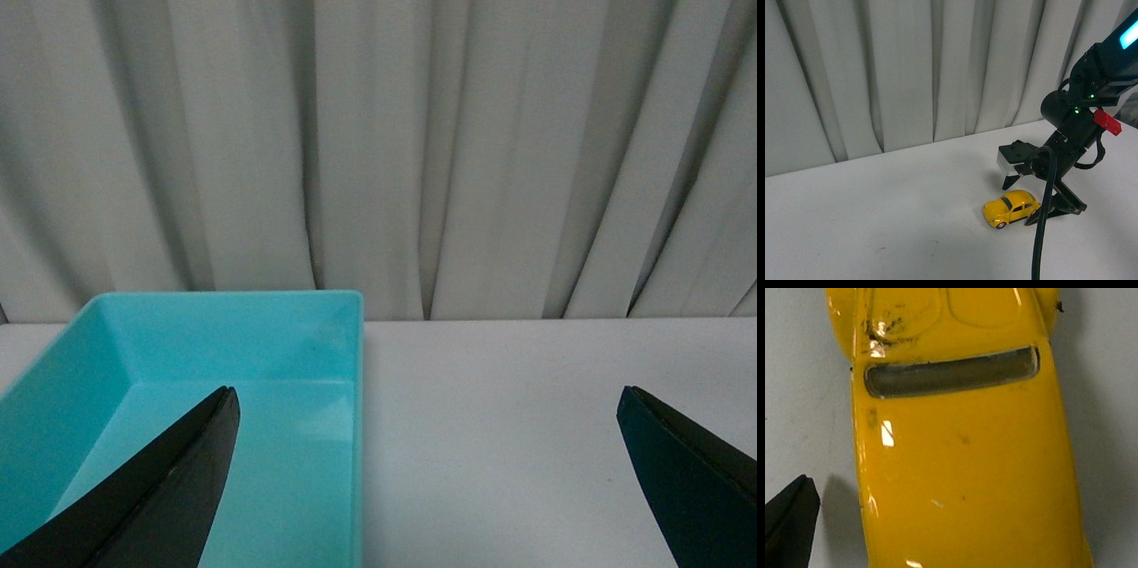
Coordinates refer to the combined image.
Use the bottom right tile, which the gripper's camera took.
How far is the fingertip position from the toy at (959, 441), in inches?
About 0.9 inches from the toy at (959, 441).

